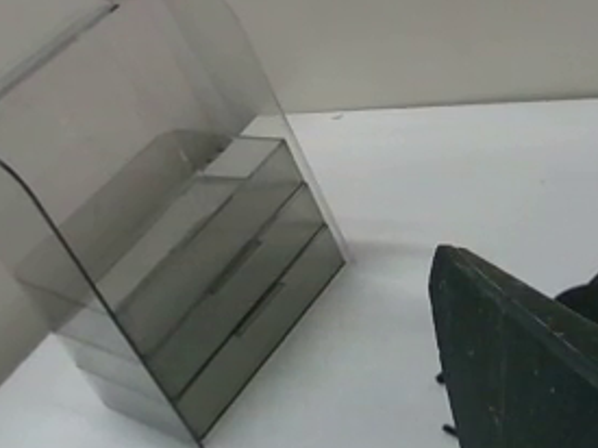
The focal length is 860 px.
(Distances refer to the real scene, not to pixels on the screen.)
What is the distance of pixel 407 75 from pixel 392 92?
0.041 metres

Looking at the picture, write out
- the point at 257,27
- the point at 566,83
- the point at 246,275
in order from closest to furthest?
the point at 246,275 < the point at 566,83 < the point at 257,27

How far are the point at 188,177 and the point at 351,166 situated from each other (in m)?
0.217

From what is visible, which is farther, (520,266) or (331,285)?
(331,285)

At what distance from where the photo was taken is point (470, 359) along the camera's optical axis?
0.428 feet

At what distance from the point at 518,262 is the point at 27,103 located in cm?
46.7

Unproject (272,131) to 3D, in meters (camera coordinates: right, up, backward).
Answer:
(-0.026, 0.089, -0.820)

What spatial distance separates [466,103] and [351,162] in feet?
0.510

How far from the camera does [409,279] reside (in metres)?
0.826

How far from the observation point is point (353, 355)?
77.5cm

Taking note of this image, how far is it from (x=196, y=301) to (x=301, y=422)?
134 mm

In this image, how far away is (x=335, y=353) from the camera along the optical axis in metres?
0.787

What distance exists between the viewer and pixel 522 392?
11.0 centimetres

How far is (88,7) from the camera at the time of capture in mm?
1107

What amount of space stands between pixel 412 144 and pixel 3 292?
0.525 meters

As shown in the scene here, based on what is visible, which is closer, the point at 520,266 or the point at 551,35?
the point at 520,266

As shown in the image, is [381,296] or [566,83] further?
[566,83]

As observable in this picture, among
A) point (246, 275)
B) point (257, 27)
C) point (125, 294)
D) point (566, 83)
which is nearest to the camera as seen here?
point (125, 294)

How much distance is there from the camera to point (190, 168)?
0.923m

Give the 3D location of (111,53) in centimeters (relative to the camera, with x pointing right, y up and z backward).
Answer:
(-18.6, 17.0, -82.7)

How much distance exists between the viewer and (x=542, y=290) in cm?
74.7

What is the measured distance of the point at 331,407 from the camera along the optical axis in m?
0.736

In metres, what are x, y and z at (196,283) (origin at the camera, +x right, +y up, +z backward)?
(-0.089, -0.051, -0.734)
